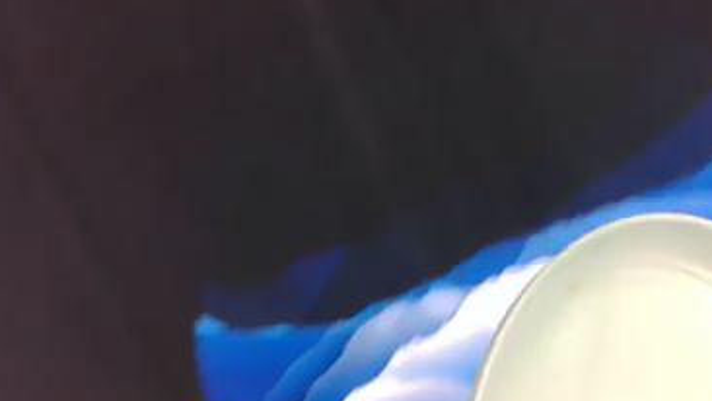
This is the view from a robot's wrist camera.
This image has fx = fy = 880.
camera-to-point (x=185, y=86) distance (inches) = 18.6
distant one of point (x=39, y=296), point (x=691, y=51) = point (x=39, y=296)
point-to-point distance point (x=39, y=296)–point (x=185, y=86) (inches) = 5.5
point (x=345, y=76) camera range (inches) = 18.1
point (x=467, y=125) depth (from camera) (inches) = 17.8
